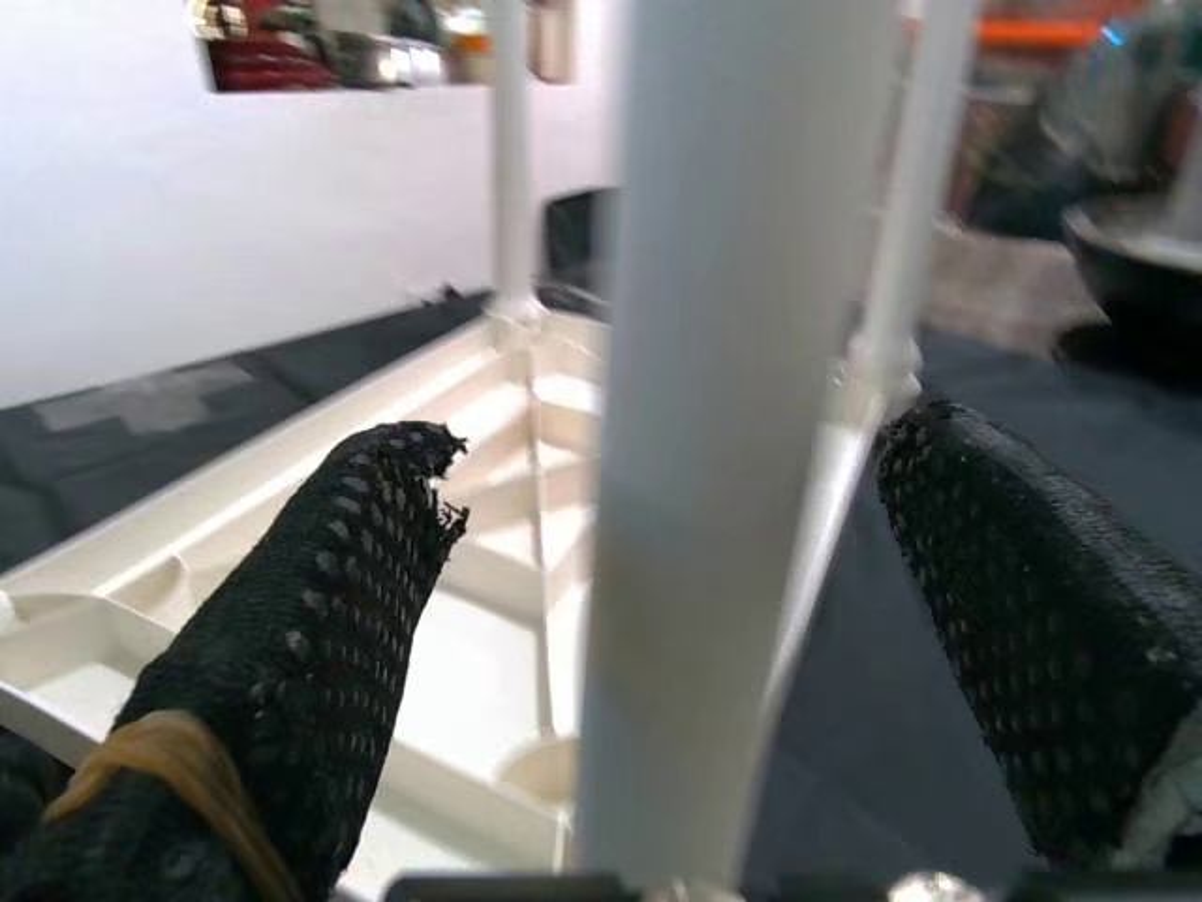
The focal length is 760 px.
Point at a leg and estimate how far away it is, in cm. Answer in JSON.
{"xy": [724, 435], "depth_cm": 9.4}
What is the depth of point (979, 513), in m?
0.078
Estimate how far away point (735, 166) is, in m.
0.090
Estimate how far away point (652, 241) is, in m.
0.091
